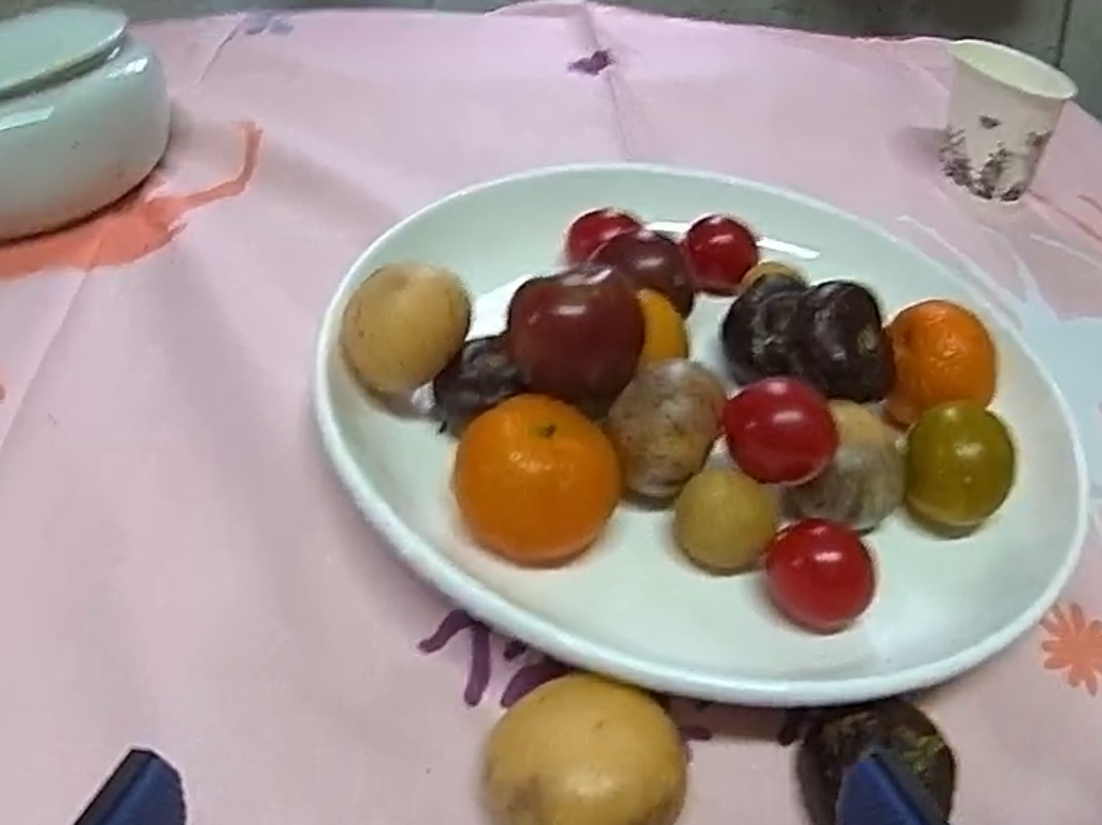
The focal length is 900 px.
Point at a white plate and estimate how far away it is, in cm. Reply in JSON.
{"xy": [1019, 592], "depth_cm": 22.5}
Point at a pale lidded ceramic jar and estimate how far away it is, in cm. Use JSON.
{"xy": [37, 127], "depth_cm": 33.0}
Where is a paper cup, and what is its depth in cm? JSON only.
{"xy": [1008, 120], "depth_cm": 38.4}
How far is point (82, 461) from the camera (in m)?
0.270
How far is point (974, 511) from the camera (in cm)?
24.9
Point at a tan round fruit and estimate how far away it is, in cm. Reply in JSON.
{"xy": [583, 774], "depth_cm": 18.4}
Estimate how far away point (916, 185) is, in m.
0.433
